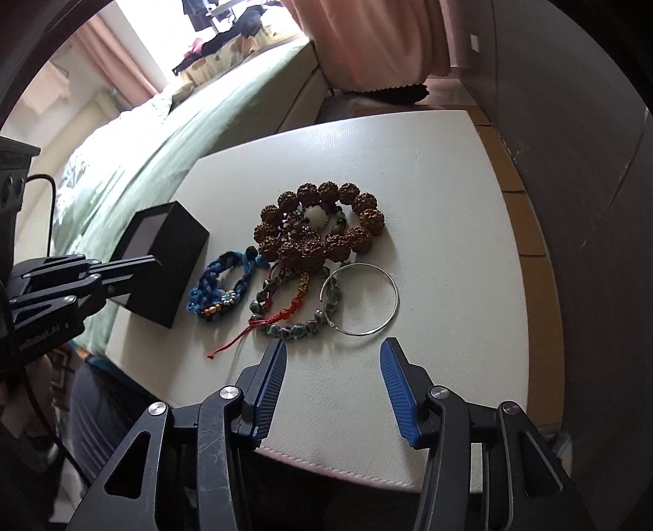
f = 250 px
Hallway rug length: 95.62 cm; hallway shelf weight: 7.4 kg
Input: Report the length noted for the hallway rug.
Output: The hallway rug's length is noted as 95.62 cm.
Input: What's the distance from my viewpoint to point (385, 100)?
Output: Point (385, 100) sits about 105.6 centimetres away.
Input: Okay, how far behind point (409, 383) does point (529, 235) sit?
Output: 47.5 centimetres farther.
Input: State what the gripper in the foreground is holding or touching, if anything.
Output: The gripper in the foreground is open and isn't holding anything.
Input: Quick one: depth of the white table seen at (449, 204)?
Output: Roughly 17.4 centimetres.
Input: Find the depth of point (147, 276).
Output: About 18.4 centimetres from the camera.
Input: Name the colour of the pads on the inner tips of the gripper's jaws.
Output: Blue
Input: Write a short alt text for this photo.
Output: Several bracelets and a dark box sit on a white surface beside a bed, with a black gripper in the foreground.
